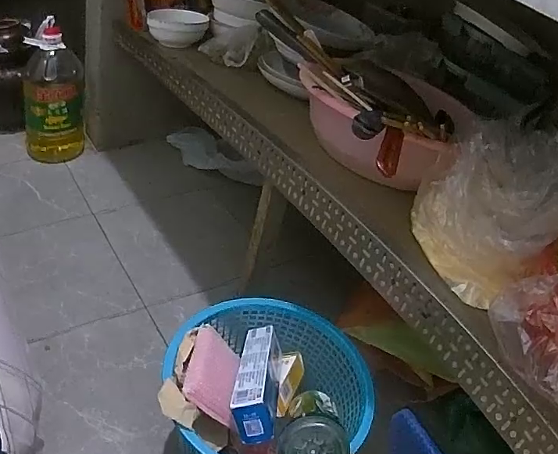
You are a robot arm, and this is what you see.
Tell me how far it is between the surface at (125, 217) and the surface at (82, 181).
17.7 cm
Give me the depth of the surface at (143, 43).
92.0 cm
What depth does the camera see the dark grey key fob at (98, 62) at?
No dark grey key fob in view
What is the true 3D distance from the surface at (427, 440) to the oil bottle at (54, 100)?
115.3 cm
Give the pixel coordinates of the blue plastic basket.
(341, 371)
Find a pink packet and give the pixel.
(209, 380)
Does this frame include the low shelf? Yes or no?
Yes
